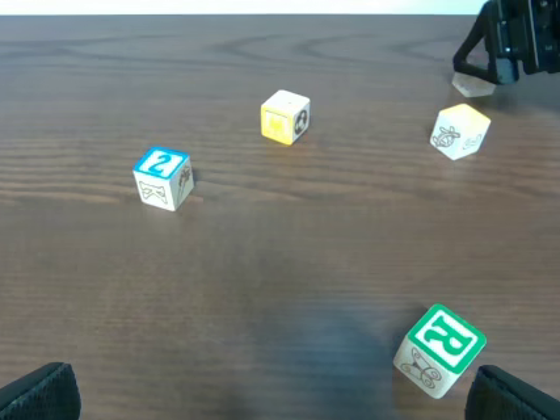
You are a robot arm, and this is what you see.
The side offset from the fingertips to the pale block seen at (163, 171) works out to 71mm left.
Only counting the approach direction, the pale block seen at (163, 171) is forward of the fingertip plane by 205mm.
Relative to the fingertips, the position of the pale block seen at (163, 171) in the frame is higher.
